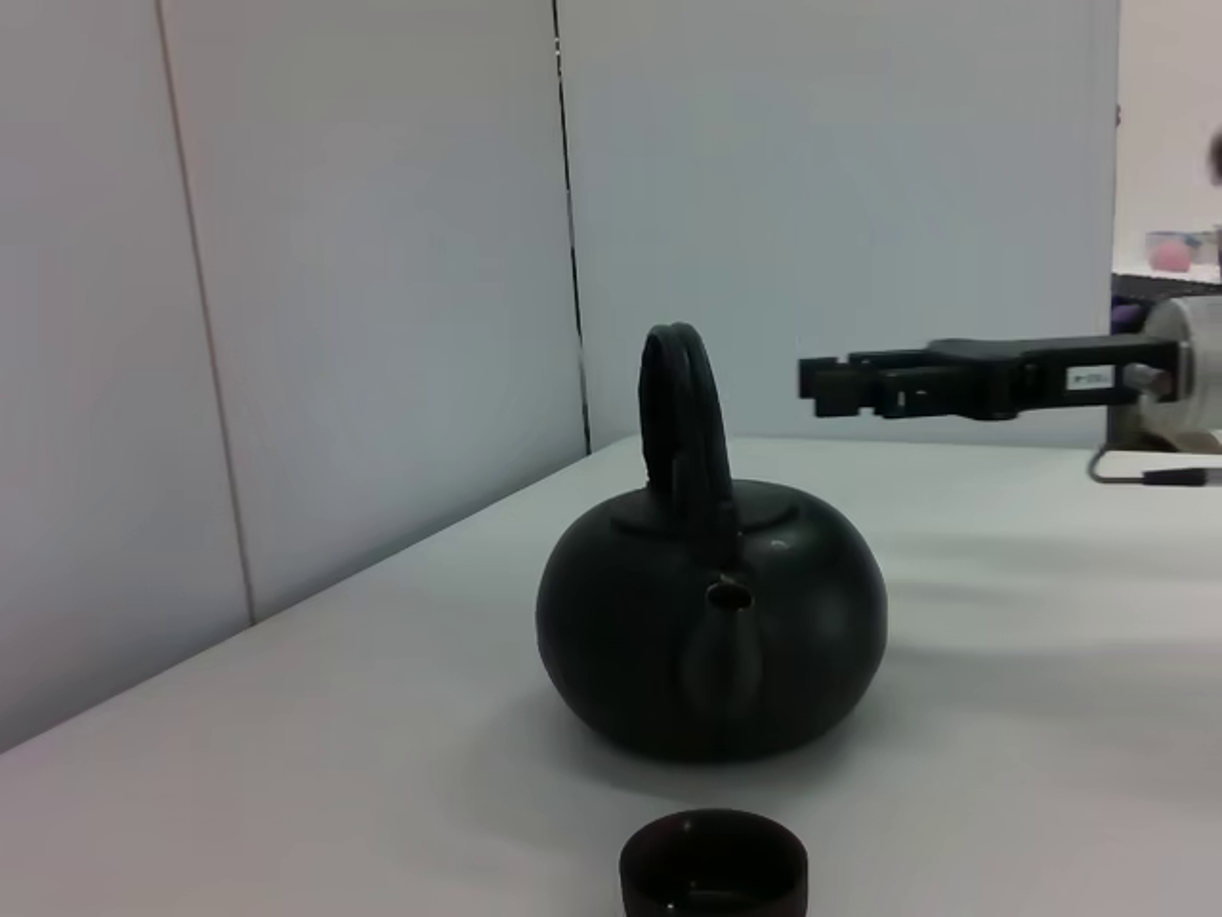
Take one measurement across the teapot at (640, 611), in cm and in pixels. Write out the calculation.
Actual span ≈ 11.6 cm
Edges: (554, 683), (793, 487)
Span in the image = sqrt((793 - 554)^2 + (683 - 487)^2) = 309 px
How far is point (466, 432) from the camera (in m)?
0.810
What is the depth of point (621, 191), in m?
0.911
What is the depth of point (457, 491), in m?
0.803
